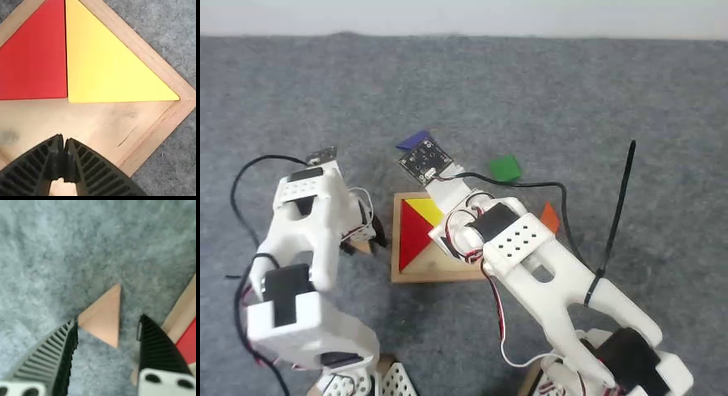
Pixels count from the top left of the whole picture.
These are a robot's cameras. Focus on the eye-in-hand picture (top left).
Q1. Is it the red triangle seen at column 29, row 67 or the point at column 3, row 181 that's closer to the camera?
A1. the point at column 3, row 181

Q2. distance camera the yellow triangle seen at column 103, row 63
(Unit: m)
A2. 0.17 metres

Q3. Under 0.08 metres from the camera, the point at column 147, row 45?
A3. no

